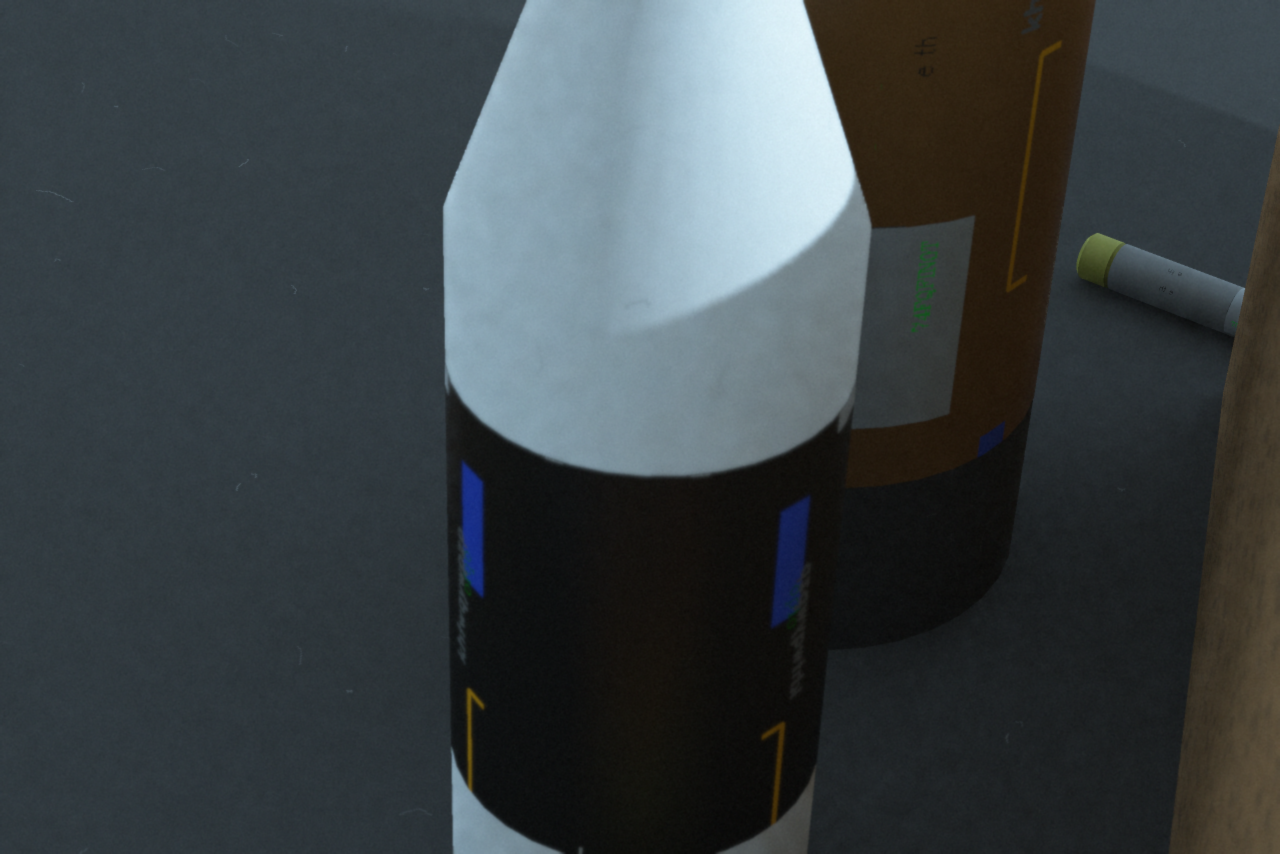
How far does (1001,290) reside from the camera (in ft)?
1.46

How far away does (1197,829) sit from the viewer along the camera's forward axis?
14.69 inches

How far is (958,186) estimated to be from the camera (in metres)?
0.42

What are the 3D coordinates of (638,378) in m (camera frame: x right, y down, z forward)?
(0.000, -0.006, 0.326)

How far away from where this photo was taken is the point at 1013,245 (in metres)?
0.44

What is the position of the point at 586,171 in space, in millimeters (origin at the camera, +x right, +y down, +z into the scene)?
(-7, -33, 318)

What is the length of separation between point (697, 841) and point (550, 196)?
112 millimetres

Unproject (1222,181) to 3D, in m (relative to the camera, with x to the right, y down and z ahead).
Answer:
(0.150, -0.063, 0.635)

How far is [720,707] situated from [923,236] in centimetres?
10.6

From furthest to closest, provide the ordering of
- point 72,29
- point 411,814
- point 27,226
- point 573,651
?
point 72,29
point 27,226
point 411,814
point 573,651

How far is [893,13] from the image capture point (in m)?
0.40

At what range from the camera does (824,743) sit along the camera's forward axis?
1.512 ft

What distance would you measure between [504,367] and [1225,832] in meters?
0.11

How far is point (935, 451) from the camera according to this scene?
0.46 meters

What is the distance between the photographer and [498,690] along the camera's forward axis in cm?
37.0

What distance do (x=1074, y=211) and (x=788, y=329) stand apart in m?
0.31

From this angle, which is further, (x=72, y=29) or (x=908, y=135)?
(x=72, y=29)

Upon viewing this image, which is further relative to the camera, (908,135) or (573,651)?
(908,135)

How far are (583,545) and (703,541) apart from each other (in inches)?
0.66

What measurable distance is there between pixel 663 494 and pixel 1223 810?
8.6 cm

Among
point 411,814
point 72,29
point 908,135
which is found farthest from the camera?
point 72,29

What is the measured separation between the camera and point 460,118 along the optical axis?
25.55 inches
